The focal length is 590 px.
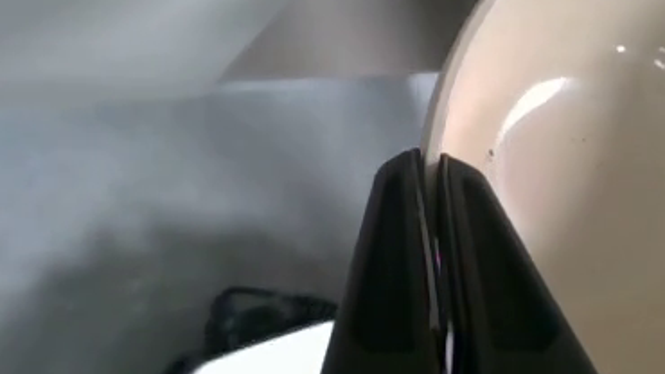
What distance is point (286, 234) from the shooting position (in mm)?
830

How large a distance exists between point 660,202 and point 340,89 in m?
0.711

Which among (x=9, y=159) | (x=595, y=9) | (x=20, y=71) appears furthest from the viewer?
(x=9, y=159)

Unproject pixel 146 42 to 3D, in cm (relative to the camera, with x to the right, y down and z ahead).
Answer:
(-14.0, -10.9, 45.7)

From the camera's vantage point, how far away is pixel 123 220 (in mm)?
740

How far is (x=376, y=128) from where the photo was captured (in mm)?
890

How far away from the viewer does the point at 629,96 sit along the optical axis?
170 millimetres

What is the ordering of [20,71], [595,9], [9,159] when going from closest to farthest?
1. [595,9]
2. [20,71]
3. [9,159]

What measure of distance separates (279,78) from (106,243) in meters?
0.291

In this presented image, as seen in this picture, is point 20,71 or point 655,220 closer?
point 655,220

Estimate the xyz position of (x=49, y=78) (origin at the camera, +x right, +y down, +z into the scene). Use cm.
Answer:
(-23.1, -8.9, 50.1)

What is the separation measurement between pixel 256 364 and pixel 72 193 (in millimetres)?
320

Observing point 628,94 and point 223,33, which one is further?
point 223,33

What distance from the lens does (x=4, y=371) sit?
0.686 metres

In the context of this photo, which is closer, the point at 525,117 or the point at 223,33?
the point at 525,117

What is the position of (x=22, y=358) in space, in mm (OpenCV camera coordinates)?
(-355, 198, 693)

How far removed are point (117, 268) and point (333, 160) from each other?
324 millimetres

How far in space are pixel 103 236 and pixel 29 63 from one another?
0.317 meters

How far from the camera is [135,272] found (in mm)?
745

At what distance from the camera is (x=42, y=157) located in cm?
70.3

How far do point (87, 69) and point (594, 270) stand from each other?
448 mm

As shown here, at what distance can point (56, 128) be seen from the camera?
71.1 centimetres

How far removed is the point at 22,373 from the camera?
694 mm
